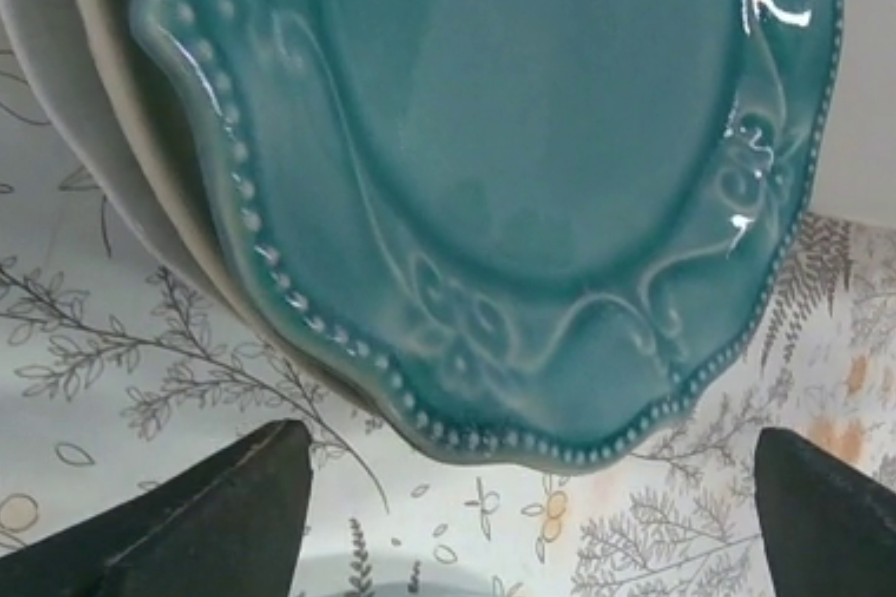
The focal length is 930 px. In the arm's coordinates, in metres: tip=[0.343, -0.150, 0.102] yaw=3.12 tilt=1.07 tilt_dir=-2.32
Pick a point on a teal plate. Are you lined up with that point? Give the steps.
Teal plate: pixel (491, 20)
Going straight down, the gripper lands at: (472, 432)
Gap right in the picture ≈ 0.019 m
Gap up in the picture ≈ 0.070 m
Picture right, in the arm's axes = (cos(yaw), sin(yaw)) = (cos(3.12), sin(3.12)) = (-1.000, 0.022)
Picture up, in the arm's axes = (-sin(yaw), cos(yaw)) = (-0.022, -1.000)
Move = gap right · picture right + gap up · picture up = 0.019 · (-1.000, 0.022) + 0.070 · (-0.022, -1.000) = (-0.021, -0.070) m
Goal = tip + move = (0.343, -0.150) + (-0.021, -0.070) = (0.322, -0.220) m
Distance to move = √((-0.021)² + (-0.070)²) = 0.073 m
Lined up (within 0.02 m)? 0.073 ≥ 0.02, so no
